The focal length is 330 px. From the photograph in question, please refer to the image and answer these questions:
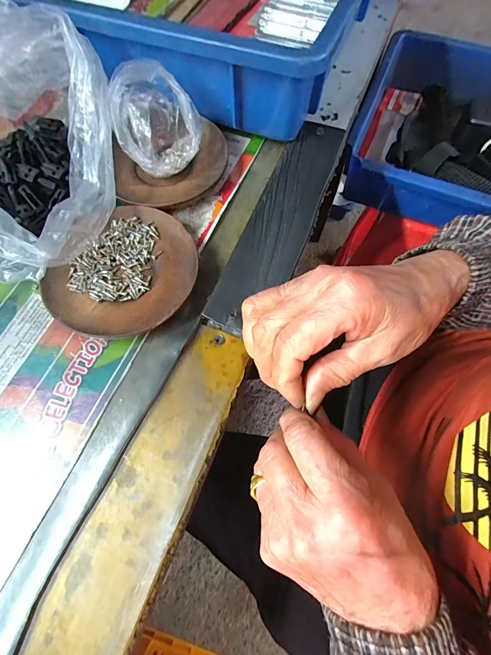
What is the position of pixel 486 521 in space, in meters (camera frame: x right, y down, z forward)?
(0.143, 0.115, 0.190)

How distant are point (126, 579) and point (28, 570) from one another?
0.058 m

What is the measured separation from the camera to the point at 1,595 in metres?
0.179

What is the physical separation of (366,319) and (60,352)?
0.214 m

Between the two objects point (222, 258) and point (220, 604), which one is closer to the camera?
point (222, 258)

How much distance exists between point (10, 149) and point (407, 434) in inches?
17.08

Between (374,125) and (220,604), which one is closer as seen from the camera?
(374,125)

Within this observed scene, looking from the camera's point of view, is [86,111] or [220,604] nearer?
[86,111]

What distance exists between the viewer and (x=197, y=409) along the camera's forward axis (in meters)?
0.220

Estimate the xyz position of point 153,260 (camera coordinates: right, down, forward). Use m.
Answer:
(-0.074, -0.053, 0.263)

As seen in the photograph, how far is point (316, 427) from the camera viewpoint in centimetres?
16.8

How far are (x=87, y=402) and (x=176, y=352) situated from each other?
0.229ft

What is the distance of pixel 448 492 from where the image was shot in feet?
0.710

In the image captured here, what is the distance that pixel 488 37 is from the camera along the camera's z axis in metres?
1.726

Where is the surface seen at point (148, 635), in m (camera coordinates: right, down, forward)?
(-0.200, 0.632, 0.642)

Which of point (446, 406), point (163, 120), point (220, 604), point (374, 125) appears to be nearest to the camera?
point (446, 406)

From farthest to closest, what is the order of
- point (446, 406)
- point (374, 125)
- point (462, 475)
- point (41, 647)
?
point (374, 125) > point (446, 406) > point (462, 475) > point (41, 647)

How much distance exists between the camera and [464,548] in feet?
0.644

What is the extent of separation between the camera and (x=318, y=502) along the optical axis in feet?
0.474

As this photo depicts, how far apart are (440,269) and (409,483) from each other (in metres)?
0.167

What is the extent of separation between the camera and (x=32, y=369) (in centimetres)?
23.5

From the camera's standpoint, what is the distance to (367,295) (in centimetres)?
15.8

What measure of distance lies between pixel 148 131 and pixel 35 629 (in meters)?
0.358
